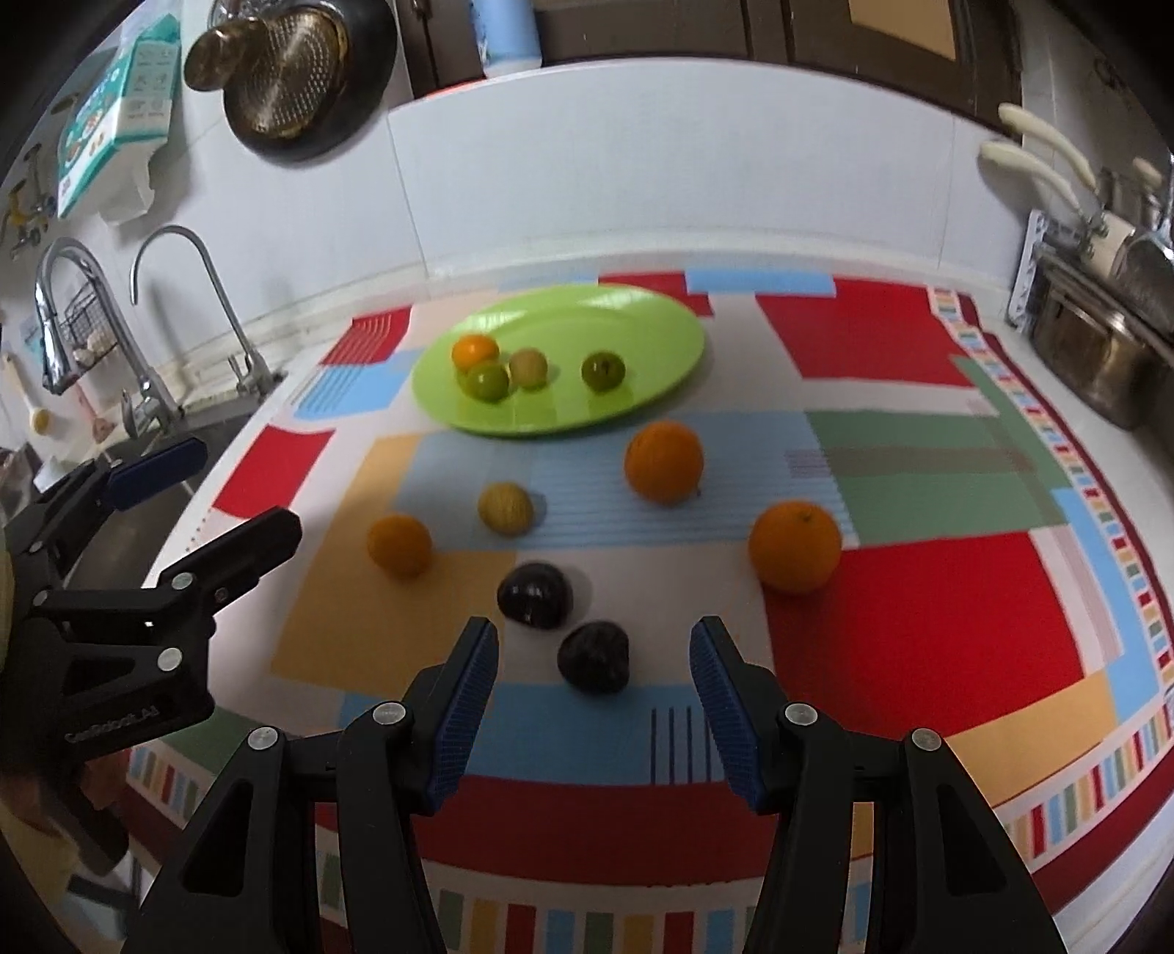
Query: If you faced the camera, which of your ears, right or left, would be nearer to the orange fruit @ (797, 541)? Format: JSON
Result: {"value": "left"}
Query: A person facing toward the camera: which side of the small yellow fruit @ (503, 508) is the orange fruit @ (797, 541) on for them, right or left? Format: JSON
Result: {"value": "left"}
